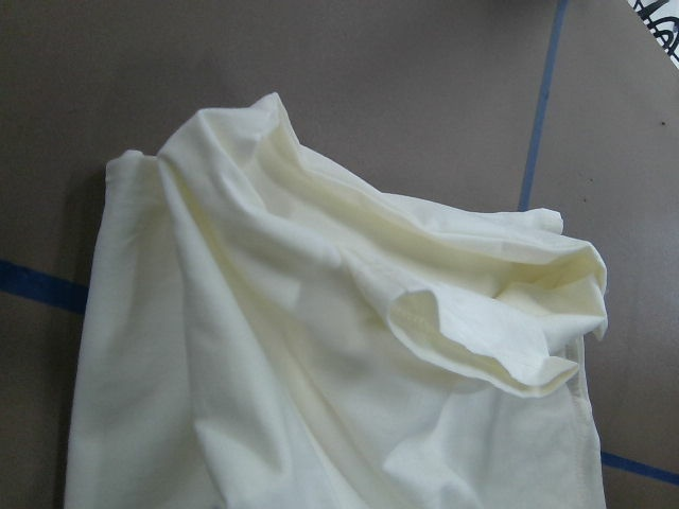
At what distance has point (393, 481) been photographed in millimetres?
226

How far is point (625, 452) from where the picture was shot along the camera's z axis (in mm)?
400

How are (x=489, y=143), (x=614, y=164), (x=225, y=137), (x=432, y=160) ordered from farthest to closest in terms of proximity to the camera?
1. (x=614, y=164)
2. (x=489, y=143)
3. (x=432, y=160)
4. (x=225, y=137)

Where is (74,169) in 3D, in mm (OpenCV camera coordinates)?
(-98, -33, 182)

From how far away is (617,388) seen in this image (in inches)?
15.72

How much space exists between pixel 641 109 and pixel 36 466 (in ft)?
1.72

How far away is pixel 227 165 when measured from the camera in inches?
6.77

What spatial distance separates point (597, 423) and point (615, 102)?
0.892 ft

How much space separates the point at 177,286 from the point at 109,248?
2.8 cm

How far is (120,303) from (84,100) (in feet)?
0.26

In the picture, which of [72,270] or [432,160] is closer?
[72,270]

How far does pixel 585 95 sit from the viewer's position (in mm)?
399

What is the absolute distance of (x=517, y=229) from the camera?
290mm

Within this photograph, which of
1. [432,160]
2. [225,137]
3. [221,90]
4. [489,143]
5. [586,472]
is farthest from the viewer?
[586,472]

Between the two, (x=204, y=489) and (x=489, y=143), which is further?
(x=489, y=143)

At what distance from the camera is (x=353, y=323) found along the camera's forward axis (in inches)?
8.01

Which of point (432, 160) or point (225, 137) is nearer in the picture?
point (225, 137)

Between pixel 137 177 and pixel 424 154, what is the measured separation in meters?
0.17

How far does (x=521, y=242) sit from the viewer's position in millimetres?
281

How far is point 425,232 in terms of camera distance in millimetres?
257

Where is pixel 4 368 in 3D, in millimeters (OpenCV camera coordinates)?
(-113, 38, 166)

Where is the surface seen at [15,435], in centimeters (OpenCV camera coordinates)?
(-11.0, 6.0, 16.6)

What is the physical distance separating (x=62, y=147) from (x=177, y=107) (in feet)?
0.16
